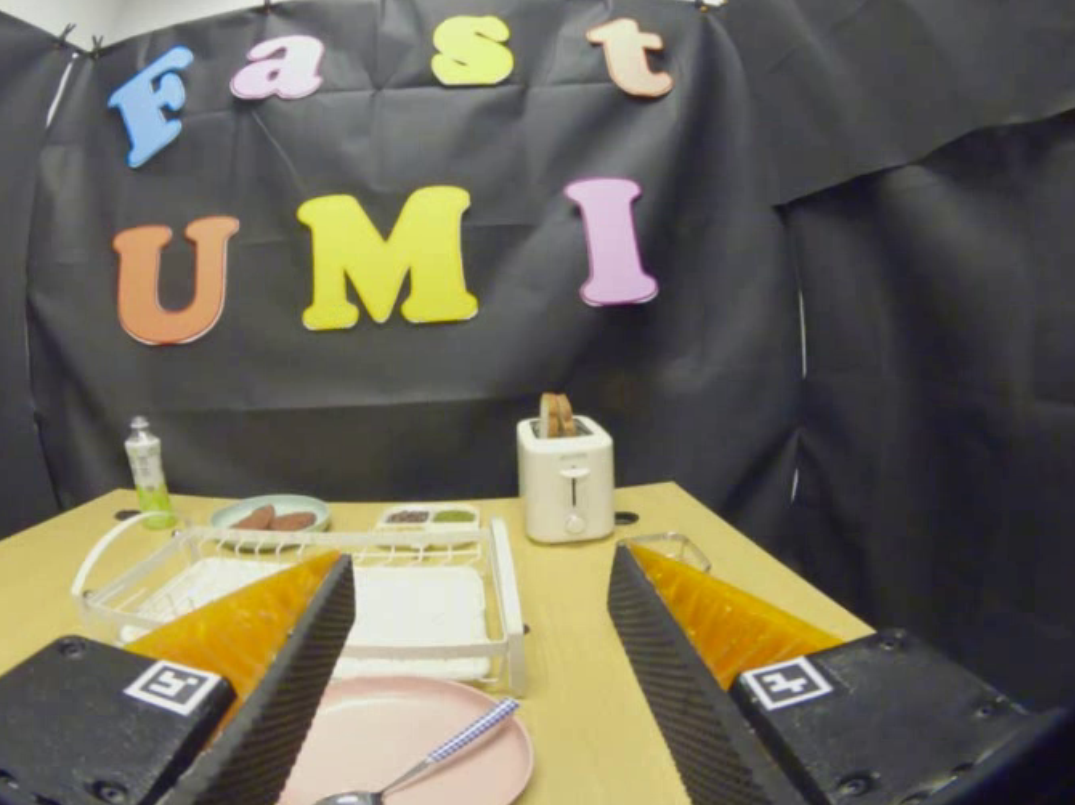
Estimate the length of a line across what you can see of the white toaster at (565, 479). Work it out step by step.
Actual size ≈ 12.5 cm
Endpoints: (518, 482), (611, 477)
Size in pixels = sqrt((611 - 518)^2 + (482 - 477)^2) = 93 px
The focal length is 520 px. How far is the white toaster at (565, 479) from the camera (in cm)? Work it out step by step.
Depth = focal length * actual size / size in pixels = 520 * 12.5 / 93 = 69.9 cm
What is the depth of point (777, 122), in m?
0.939
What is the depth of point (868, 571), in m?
0.704
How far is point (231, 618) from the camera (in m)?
0.095
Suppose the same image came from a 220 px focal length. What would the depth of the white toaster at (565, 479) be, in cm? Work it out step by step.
Depth = focal length * actual size / size in pixels = 220 * 12.5 / 93 = 29.6 cm
